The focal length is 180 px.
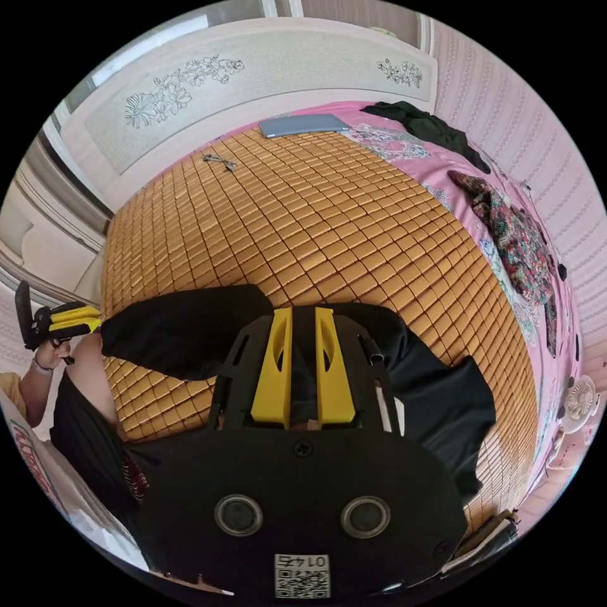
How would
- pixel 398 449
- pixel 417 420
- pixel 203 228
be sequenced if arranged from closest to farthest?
pixel 398 449 → pixel 417 420 → pixel 203 228

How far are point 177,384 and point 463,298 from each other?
50.1 cm

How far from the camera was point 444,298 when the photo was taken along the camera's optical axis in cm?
24.0

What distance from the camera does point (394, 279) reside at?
250mm

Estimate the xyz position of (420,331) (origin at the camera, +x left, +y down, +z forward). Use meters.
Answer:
(-0.172, 0.033, 0.229)

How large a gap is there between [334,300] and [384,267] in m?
0.099

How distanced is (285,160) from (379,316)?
1.375 ft

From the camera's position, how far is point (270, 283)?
257 millimetres

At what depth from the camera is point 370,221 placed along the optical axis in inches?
11.04

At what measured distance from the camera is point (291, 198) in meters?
0.303

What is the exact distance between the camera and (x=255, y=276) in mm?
261

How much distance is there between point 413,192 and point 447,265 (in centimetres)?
18.8

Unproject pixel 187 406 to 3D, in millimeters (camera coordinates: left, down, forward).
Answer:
(179, 149, 212)

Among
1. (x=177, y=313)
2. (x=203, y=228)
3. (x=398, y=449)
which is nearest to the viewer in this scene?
(x=398, y=449)

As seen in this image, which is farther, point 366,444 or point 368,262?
point 368,262

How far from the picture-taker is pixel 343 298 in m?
0.244

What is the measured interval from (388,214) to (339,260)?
14.9cm

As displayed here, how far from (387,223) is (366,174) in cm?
16.0

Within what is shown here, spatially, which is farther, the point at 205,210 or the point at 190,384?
the point at 205,210

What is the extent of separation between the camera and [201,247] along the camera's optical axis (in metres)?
0.284

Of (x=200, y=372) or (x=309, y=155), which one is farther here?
(x=309, y=155)

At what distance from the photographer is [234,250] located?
0.908 ft

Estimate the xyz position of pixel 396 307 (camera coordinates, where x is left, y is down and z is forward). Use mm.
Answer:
(-134, -2, 239)
